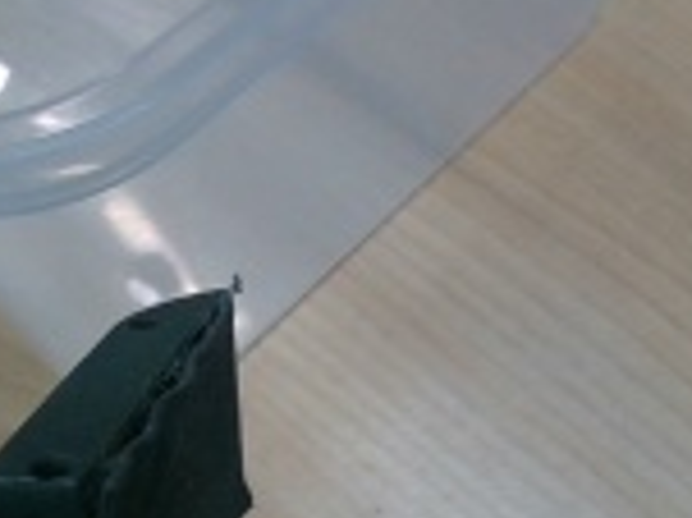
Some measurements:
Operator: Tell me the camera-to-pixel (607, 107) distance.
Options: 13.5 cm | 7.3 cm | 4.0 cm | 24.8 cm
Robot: 24.8 cm
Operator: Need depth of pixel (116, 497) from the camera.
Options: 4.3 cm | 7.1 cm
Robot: 7.1 cm
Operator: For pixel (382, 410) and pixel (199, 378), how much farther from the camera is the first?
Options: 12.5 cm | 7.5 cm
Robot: 12.5 cm
